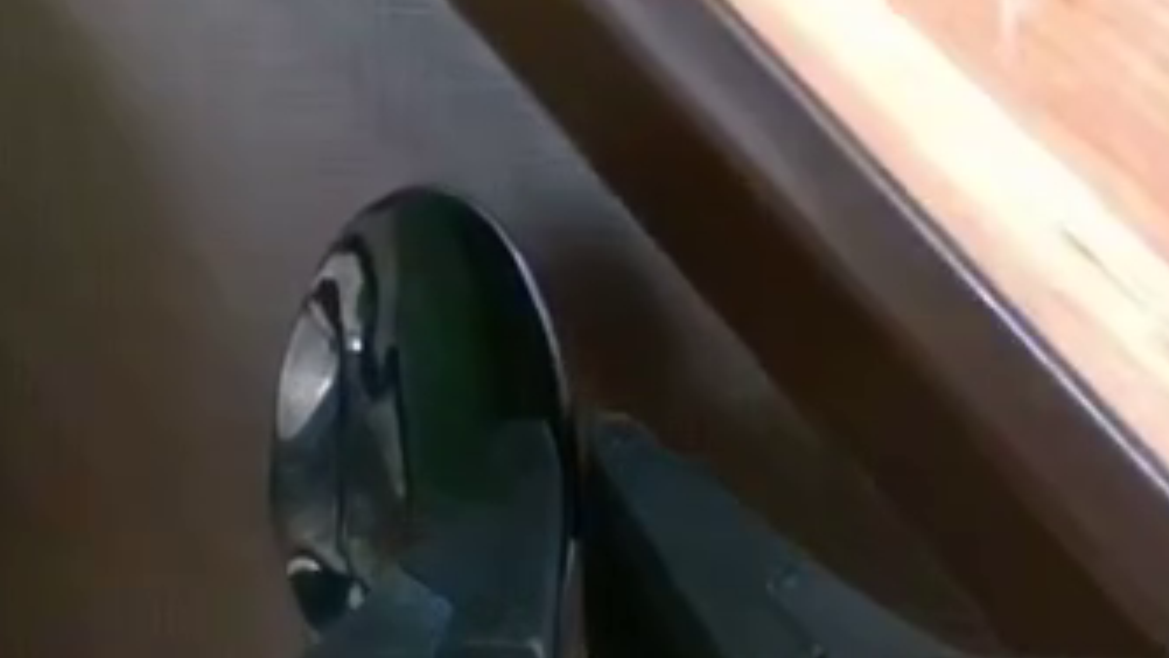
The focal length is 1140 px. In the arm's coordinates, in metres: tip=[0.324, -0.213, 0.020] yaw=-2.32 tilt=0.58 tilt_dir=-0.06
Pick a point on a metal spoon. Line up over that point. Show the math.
Metal spoon: pixel (404, 393)
Going straight down, the gripper lands at: (621, 443)
Offset right in the picture ≈ -0.019 m
Offset up in the picture ≈ 0.006 m
Picture right, in the arm's axes = (cos(yaw), sin(yaw)) = (cos(-2.32), sin(-2.32)) = (-0.681, -0.732)
Picture up, in the arm's axes = (-sin(yaw), cos(yaw)) = (0.732, -0.681)
Move = offset right × picture right + offset up × picture up = -0.019 × (-0.681, -0.732) + 0.006 × (0.732, -0.681) = (0.017, 0.010) m
New position = tip + move = (0.324, -0.213) + (0.017, 0.010) = (0.341, -0.203) m
Distance to move = √(0.017² + 0.010²) = 0.01972 m
Already lined up (within 0.02 m)? 0.01972 < 0.02, so yes
